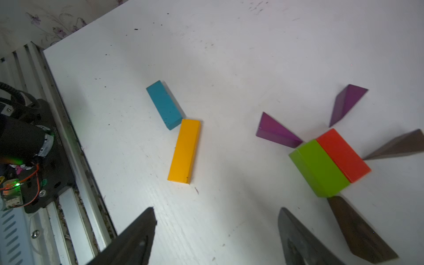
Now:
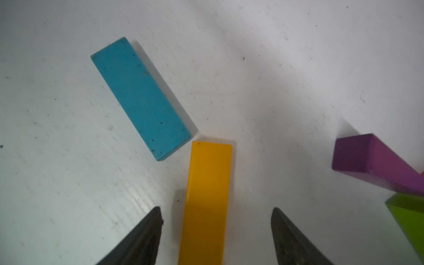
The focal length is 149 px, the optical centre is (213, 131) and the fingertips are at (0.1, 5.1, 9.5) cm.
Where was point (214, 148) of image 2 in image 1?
[190, 121]
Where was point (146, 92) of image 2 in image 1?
[165, 100]
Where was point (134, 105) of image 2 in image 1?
[160, 105]
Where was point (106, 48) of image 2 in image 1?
[152, 84]
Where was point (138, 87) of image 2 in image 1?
[162, 99]
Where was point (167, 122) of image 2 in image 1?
[172, 111]
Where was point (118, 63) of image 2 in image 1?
[156, 90]
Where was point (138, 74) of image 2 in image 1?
[163, 94]
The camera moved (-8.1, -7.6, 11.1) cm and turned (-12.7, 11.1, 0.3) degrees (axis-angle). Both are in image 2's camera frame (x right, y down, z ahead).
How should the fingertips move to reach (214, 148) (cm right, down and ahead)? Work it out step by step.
Same point in image 1: (190, 121)
Lens distortion: small
With the camera's turn undone = (190, 121) rotated by (12.7, -11.1, -0.3) degrees = (157, 85)
Disparity in y = 85 - 148 = -63 px
Pixels from centre = 85 - 131 = -46 px
Depth = (focal length × move down - pixels from centre × move ahead) / disparity = (149 × (-7.6) - (-46) × 11.1) / (-63) = (-1132.4 - (-510.6)) / (-63) = -621.8 / (-63) = 9.9 cm
Right of the camera = (x - centre x) × depth / focal length = (214 - 213) × 9.9 / 149 = 0.1 cm
Down from the camera = (y - centre y) × depth / focal length = (148 - 131) × 9.9 / 149 = 1.1 cm
Offset = (right, down, depth) - fingertips = (0.1, 1.1, 9.9) - (0.1, 5.1, 9.5) = (0.0, -4.0, 0.4) cm
Between the fingers? no
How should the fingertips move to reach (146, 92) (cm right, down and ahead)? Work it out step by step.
Same point in image 1: (165, 100)
Lens distortion: small
With the camera's turn undone = (165, 100) rotated by (12.7, -11.1, -0.3) degrees = (125, 59)
Disparity in y = 59 - 92 = -33 px
Pixels from centre = 59 - 131 = -72 px
Depth = (focal length × move down - pixels from centre × move ahead) / disparity = (149 × (-7.6) - (-72) × 11.1) / (-33) = (-1132.4 - (-799.2)) / (-33) = -333.2 / (-33) = 10.1 cm
Right of the camera = (x - centre x) × depth / focal length = (146 - 213) × 10.1 / 149 = -4.5 cm
Down from the camera = (y - centre y) × depth / focal length = (92 - 131) × 10.1 / 149 = -2.6 cm
Offset = (right, down, depth) - fingertips = (-4.5, -2.6, 10.1) - (0.1, 5.1, 9.5) = (-4.6, -7.7, 0.6) cm
Between the fingers? no
